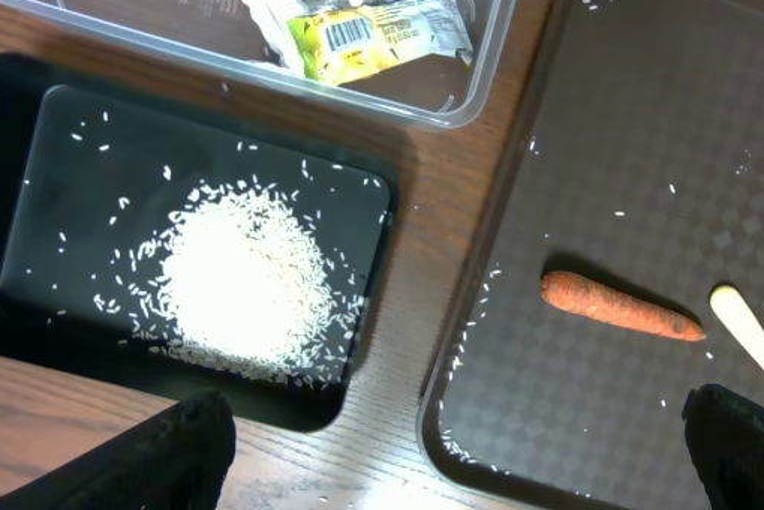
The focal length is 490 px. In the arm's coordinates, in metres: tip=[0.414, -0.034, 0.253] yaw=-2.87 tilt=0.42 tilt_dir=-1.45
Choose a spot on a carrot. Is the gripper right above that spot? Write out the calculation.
Carrot: at (574, 293)
Spot straight below the gripper: (429, 272)
Offset right in the image ≈ 0.099 m
Offset up in the image ≈ -0.011 m
Image right, in the arm's axes = (cos(yaw), sin(yaw)) = (cos(-2.87), sin(-2.87)) = (-0.963, -0.268)
Image up, in the arm's axes = (-sin(yaw), cos(yaw)) = (0.268, -0.963)
Move = offset right * image right + offset up * image up = 0.099 * (-0.963, -0.268) + (-0.011) * (0.268, -0.963) = (-0.098, -0.016) m
Target = tip + move = (0.414, -0.034) + (-0.098, -0.016) = (0.316, -0.050) m
Distance to move = sqrt((-0.098)^2 + (-0.016)^2) = 0.099 m
Lined up (within 0.02 m)? 0.099 >= 0.02, so no
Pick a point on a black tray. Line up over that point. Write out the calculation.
Black tray: at (724, 125)
Spot straight below the gripper: (429, 272)
Offset right in the image ≈ 0.215 m
Offset up in the image ≈ 0.111 m
Image right, in the arm's axes = (cos(yaw), sin(yaw)) = (cos(-2.87), sin(-2.87)) = (-0.963, -0.268)
Image up, in the arm's axes = (-sin(yaw), cos(yaw)) = (0.268, -0.963)
Move = offset right * image right + offset up * image up = 0.215 * (-0.963, -0.268) + 0.111 * (0.268, -0.963) = (-0.177, -0.165) m
Target = tip + move = (0.414, -0.034) + (-0.177, -0.165) = (0.237, -0.199) m
Distance to move = sqrt((-0.177)^2 + (-0.165)^2) = 0.242 m
Lined up already (within 0.02 m)? 0.242 >= 0.02, so no
